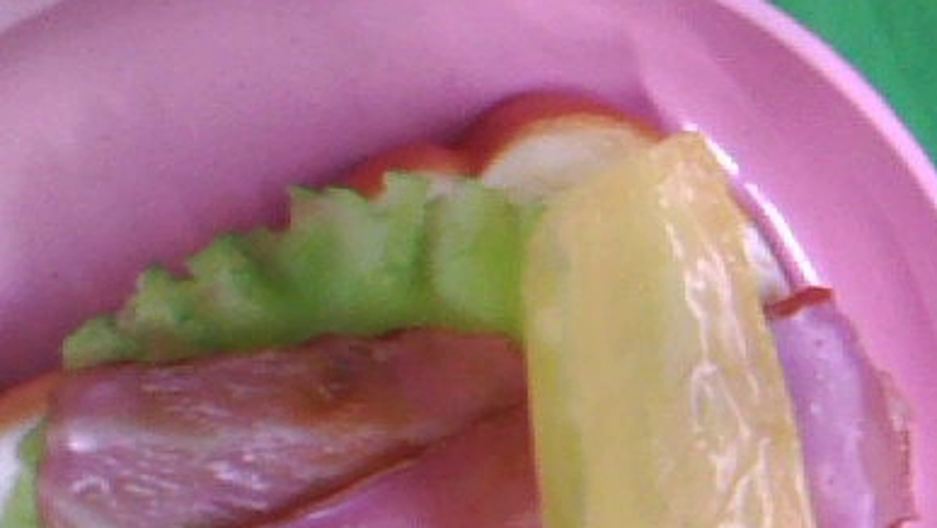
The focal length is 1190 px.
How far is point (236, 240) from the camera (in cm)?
15.8
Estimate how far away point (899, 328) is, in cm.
20.7
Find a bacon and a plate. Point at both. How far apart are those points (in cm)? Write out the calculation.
Bacon: at (165, 454), depth ≈ 15.5 cm
Plate: at (129, 107), depth ≈ 16.7 cm
Gap across the image ≈ 4.8 cm
Depth gap = 16.7 - 15.5 = 1.2 cm
Total distance = sqrt(gap across the image^2 + depth gap^2) = sqrt(4.8^2 + 1.2^2) = 4.9 cm
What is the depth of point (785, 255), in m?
0.20
